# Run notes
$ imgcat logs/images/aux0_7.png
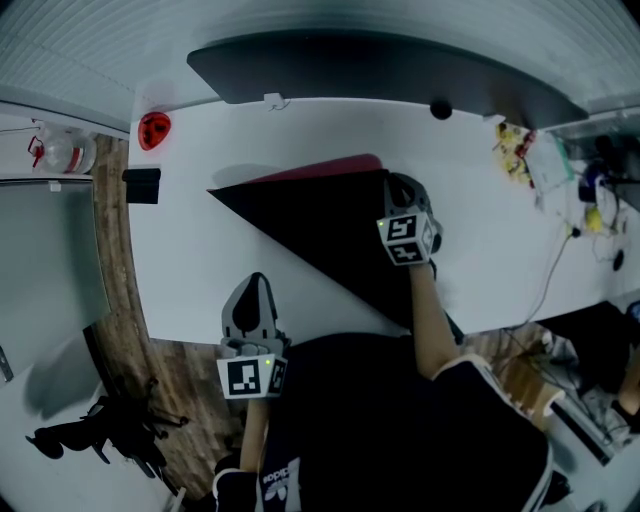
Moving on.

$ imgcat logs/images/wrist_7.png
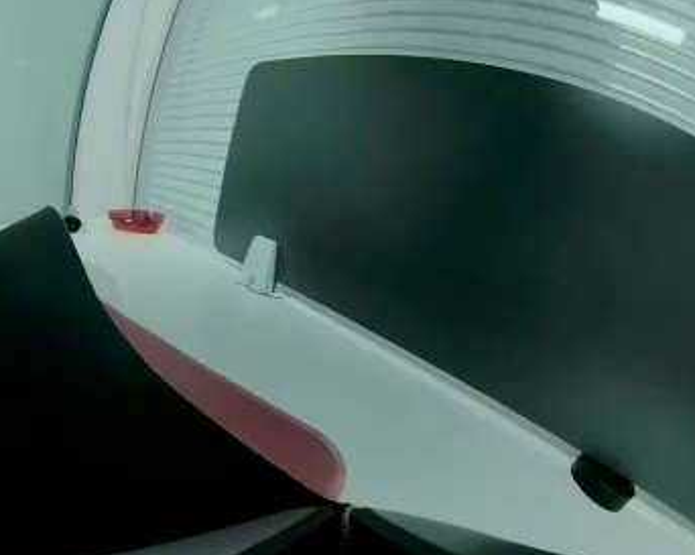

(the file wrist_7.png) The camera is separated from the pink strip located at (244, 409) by 153 mm.
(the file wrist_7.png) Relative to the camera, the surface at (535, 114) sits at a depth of 194 mm.
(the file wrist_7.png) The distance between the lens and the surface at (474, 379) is 226 mm.
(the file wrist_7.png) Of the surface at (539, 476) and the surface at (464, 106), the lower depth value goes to the surface at (539, 476).
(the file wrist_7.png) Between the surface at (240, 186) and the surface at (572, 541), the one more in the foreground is the surface at (572, 541).
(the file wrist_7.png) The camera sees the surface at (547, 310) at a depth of 195 mm.
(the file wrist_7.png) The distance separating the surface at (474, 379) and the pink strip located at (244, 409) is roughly 177 mm.
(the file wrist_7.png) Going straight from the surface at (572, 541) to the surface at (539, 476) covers 53 mm.
